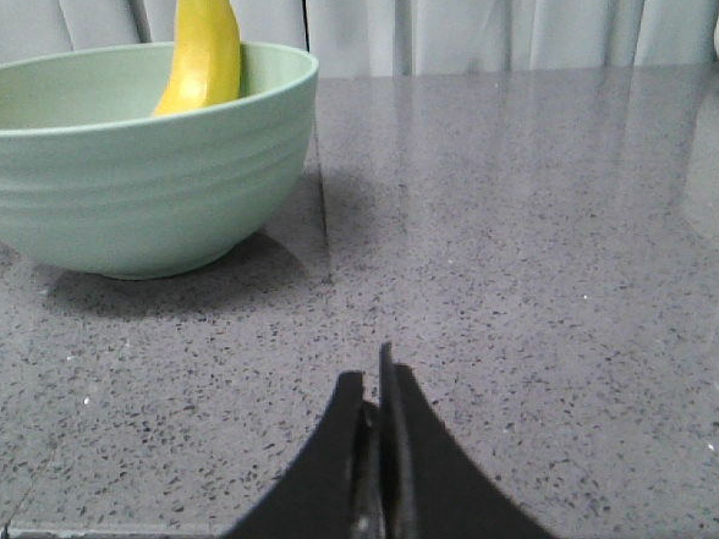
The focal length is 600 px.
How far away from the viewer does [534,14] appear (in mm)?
681

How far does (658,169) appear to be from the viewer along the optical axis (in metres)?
0.418

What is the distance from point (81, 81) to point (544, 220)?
0.301 m

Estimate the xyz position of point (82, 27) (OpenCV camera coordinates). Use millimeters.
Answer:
(-332, -290, 722)

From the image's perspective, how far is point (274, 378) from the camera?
24.3 centimetres

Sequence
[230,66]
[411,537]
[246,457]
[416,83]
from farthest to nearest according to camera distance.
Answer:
[416,83]
[230,66]
[246,457]
[411,537]

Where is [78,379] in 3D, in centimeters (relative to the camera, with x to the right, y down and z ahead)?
(-11.4, 4.5, 24.9)

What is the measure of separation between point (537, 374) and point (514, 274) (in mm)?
78

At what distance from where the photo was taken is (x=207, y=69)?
0.361m

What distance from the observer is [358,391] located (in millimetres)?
102

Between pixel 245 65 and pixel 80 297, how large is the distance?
0.182m

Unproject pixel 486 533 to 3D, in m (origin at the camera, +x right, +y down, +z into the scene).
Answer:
(0.013, 0.028, 0.065)

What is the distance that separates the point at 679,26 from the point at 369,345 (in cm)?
63.1

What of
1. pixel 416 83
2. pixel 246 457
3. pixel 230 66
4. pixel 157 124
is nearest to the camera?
pixel 246 457

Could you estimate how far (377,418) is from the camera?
9.6cm

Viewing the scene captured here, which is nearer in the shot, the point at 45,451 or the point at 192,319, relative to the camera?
the point at 45,451

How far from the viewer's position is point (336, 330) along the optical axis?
0.269 meters

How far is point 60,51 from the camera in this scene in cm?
74.3

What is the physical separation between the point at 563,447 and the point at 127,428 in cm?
15.4

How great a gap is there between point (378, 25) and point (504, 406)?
58.5cm

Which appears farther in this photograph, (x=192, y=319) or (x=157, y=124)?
(x=192, y=319)

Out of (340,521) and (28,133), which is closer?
(340,521)

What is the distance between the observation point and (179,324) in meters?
0.279
